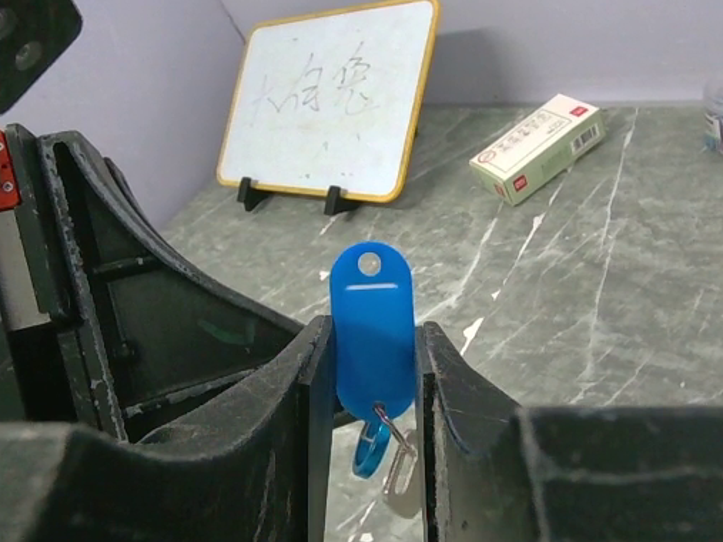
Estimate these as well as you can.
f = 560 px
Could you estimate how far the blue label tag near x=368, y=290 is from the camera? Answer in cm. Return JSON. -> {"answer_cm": 14.9}
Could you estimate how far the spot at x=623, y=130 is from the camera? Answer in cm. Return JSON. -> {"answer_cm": 50.2}
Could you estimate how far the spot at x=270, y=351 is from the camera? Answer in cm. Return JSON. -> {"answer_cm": 17.1}
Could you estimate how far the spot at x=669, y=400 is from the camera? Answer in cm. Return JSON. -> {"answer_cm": 32.2}
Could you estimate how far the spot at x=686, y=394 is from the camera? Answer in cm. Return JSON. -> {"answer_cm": 32.0}
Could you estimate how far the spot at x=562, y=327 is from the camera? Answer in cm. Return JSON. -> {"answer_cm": 39.0}
